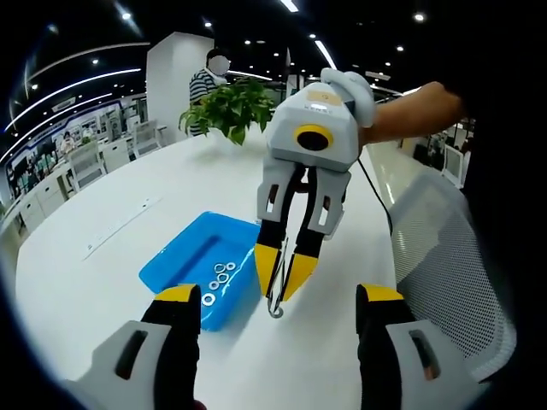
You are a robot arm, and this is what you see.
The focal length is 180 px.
viewer distance to the glossy blue container at [192, 257]: 10.5 inches
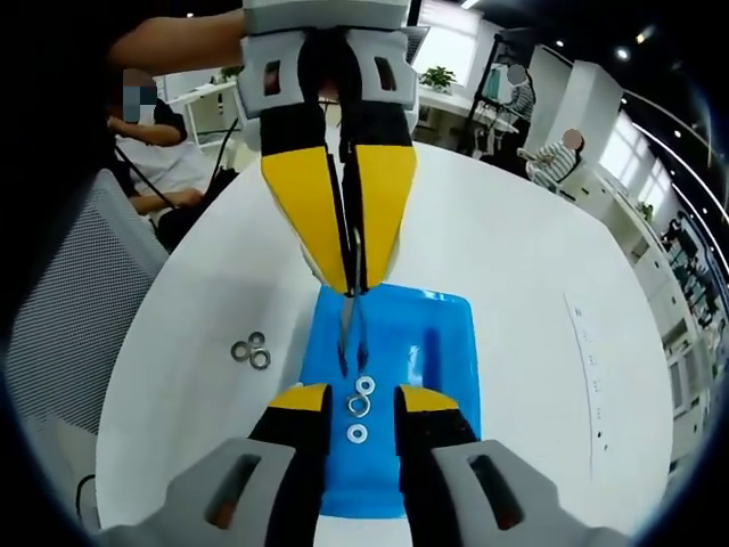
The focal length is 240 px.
viewer distance to the blue container at [445, 331]: 8.1 inches
